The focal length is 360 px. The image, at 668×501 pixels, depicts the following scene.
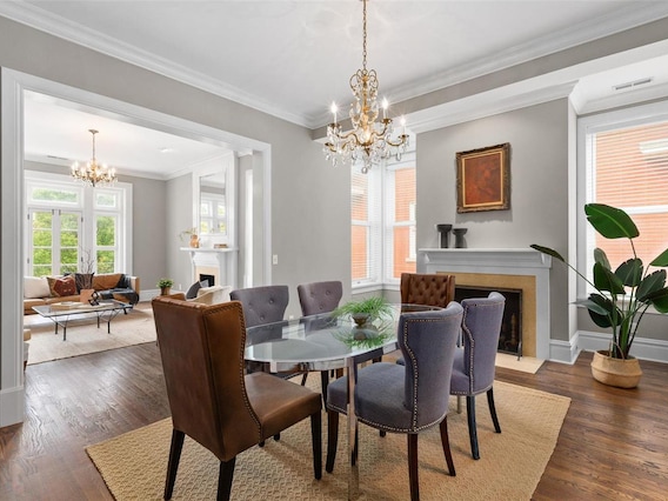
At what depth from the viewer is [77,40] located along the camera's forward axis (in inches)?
115

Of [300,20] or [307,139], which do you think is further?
[307,139]

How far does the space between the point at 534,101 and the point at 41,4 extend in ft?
14.9

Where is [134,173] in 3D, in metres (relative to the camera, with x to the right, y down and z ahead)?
(-4.53, -1.76, 8.32)

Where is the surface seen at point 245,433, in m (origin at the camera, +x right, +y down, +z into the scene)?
(-0.39, 0.81, 1.61)

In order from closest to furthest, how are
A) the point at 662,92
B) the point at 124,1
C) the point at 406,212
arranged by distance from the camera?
the point at 124,1 → the point at 662,92 → the point at 406,212

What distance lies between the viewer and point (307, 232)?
495 cm

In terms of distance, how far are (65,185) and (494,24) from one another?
8.21 meters

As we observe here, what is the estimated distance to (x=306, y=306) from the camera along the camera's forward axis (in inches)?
127

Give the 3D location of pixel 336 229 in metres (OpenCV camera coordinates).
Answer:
(0.05, -0.31, 5.37)

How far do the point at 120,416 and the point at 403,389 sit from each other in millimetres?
2236

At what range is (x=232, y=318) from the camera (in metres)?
1.51

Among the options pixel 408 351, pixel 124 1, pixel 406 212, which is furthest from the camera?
pixel 406 212

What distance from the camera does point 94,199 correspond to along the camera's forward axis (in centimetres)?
788

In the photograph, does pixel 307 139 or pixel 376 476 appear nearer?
pixel 376 476

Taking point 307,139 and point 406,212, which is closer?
point 307,139

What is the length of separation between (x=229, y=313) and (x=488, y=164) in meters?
3.85

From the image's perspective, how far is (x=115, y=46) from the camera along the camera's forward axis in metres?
3.11

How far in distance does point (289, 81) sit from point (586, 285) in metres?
4.07

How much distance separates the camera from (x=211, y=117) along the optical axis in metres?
3.87

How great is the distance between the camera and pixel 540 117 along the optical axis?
393 centimetres

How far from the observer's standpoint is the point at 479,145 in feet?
14.4

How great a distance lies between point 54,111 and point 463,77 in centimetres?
499
